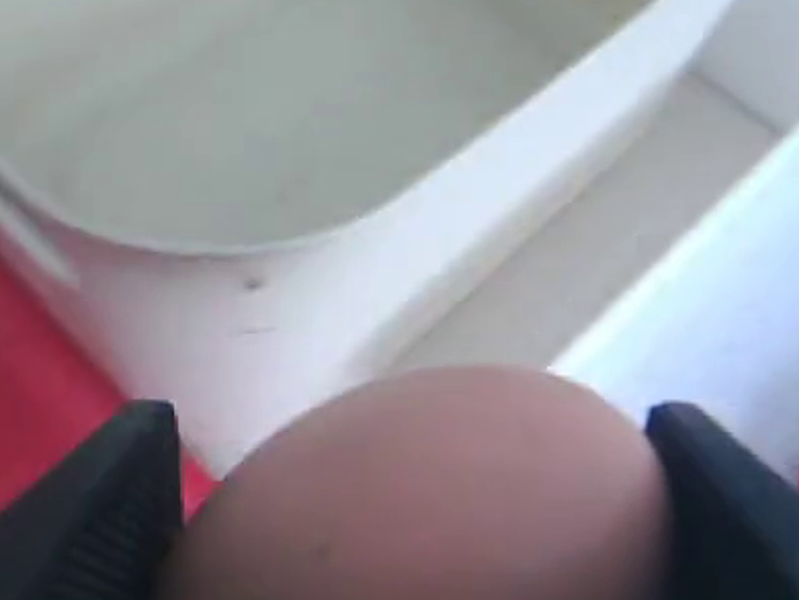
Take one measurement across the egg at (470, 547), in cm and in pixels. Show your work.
Physical size: about 4.8 cm
Endpoints: (175, 547), (666, 547)
Size in pixels = 666 - 175 = 491 px
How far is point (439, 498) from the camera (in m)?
0.091
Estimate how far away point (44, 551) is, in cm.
8.3
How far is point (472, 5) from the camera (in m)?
0.399
